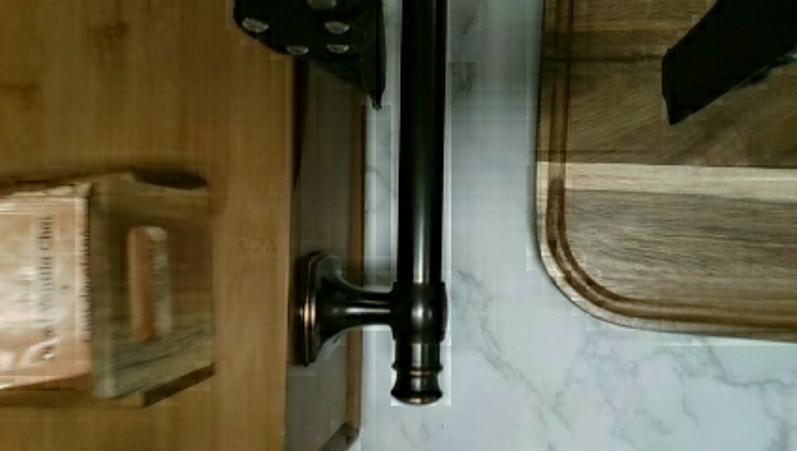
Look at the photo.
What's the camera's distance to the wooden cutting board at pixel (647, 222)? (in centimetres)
31.9 cm.
